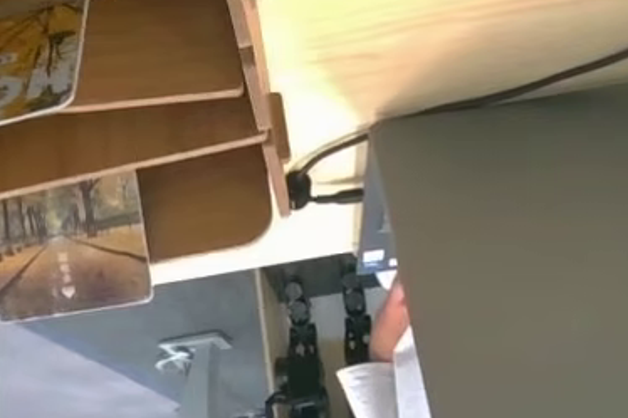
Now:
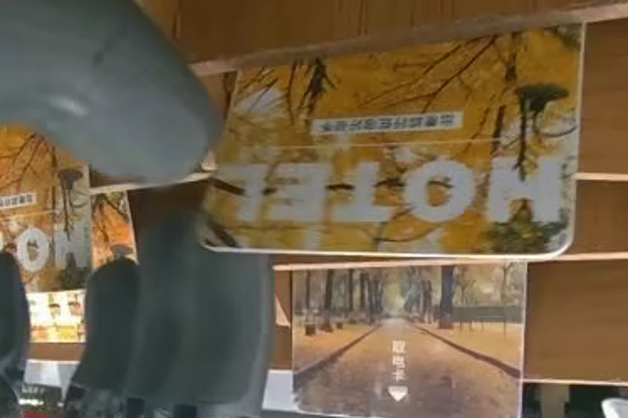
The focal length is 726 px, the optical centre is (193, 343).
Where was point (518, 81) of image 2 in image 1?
[49, 32]
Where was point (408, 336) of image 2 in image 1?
[68, 247]
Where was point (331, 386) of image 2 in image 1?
[21, 297]
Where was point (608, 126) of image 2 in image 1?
[142, 70]
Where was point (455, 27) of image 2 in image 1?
[12, 6]
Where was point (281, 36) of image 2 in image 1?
out of view
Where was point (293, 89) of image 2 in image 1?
out of view
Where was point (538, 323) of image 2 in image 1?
[152, 222]
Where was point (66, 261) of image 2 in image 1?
out of view
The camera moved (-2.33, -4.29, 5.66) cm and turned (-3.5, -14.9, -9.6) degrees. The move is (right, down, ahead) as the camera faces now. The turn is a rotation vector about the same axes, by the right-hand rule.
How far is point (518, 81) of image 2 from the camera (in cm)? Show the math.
In image 1: (49, 32)
Lens distortion: small
Without the rotation = (49, 32) rotated by (3.5, 14.9, 9.6) degrees = (296, -23)
Shift in x = 296 - 518 = -222 px
Pixels from centre = 296 - 193 = 103 px
Depth = (focal length · move right - pixels from centre · move ahead) / shift = (726 · (-2.33) - 103 · 5.66) / (-222) = (-1691.58 - 582.98) / (-222) = -2274.56 / (-222) = 10.2 cm
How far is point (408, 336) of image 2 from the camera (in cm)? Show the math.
In image 1: (68, 247)
Lens distortion: small
Without the rotation = (68, 247) rotated by (3.5, 14.9, 9.6) degrees = (279, 199)
Shift in y = 199 - 336 = -137 px
Pixels from centre = 199 - 343 = -144 px
Depth = (focal length · move down - pixels from centre · move ahead) / shift = (726 · (-4.29) - (-144) · 5.66) / (-137) = (-3114.54 - (-815.04)) / (-137) = -2299.5 / (-137) = 16.8 cm
